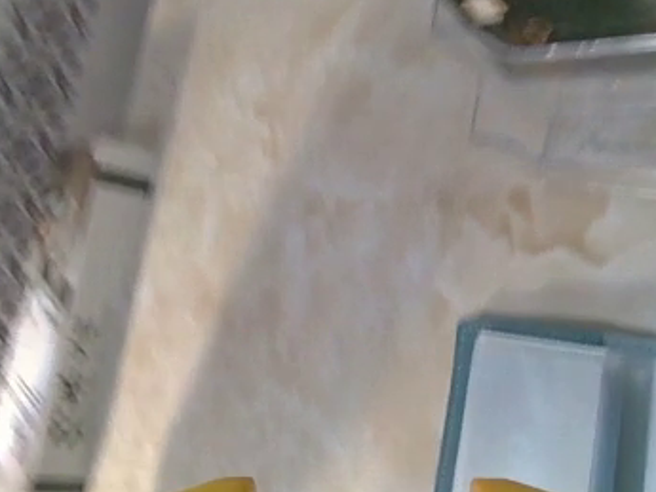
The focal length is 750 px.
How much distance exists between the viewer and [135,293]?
539mm

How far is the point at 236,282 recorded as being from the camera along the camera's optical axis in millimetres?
403

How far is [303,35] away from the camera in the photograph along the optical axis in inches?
15.41

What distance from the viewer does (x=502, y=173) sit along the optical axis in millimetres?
245

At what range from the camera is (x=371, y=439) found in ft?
0.916

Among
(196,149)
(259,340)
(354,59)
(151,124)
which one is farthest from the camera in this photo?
(151,124)

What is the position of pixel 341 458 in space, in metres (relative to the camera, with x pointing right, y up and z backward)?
(0.005, -0.083, -0.293)

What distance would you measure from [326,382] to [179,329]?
0.557ft

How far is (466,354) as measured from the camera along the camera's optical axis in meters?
0.243

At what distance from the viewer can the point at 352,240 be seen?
316mm

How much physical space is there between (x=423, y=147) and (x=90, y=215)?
32.6cm

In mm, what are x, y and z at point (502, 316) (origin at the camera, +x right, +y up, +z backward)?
(55, -22, -234)

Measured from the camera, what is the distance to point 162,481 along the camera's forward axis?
17.24 inches

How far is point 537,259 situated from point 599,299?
0.089 ft

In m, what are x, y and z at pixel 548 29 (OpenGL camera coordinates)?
(0.055, 0.054, -0.182)

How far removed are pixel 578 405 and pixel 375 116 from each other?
16.2 cm

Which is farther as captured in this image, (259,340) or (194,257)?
(194,257)

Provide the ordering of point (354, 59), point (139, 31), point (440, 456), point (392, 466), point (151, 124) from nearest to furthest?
point (440, 456) → point (392, 466) → point (354, 59) → point (151, 124) → point (139, 31)

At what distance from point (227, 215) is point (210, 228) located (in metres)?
0.023

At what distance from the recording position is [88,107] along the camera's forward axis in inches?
27.69

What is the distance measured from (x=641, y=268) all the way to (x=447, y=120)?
0.105 m

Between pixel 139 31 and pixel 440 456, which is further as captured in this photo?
pixel 139 31

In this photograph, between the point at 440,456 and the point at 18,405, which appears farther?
the point at 18,405
